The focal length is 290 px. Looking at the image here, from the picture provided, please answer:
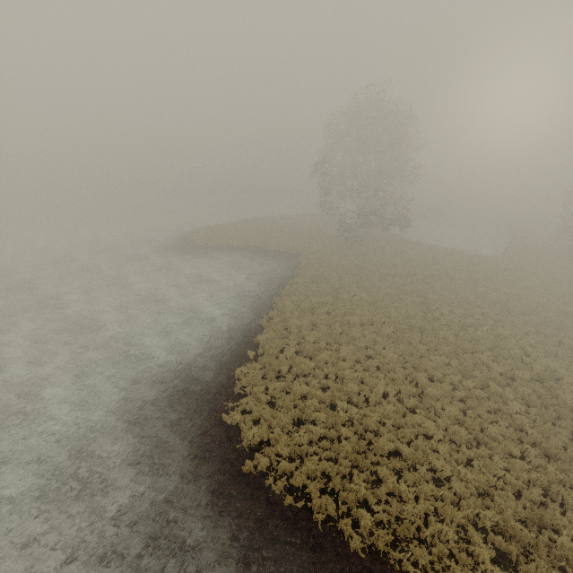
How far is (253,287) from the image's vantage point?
25.7 m

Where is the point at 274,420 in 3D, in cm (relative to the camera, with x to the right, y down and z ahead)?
(-53, 588, 1263)

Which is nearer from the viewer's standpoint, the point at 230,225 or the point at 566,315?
the point at 566,315

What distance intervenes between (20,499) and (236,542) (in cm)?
750

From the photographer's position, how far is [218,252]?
34.5m

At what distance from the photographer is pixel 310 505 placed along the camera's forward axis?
953 centimetres

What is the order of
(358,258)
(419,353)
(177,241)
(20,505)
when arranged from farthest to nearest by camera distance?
(177,241)
(358,258)
(419,353)
(20,505)

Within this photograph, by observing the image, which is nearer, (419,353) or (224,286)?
(419,353)

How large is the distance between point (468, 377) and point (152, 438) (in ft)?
50.5

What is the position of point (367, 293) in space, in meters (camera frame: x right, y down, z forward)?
(6.90, 0.61, 24.61)

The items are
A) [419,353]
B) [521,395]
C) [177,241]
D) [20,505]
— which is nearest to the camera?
[20,505]

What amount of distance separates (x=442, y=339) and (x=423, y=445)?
29.6 ft

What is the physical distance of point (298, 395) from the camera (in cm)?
1370

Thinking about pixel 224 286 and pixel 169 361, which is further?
pixel 224 286

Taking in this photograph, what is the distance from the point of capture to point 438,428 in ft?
40.4

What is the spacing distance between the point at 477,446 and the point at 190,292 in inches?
836

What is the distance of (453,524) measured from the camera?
29.7 feet

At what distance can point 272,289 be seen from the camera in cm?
2544

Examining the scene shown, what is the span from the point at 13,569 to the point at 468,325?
24556 mm

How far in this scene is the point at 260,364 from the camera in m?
15.7
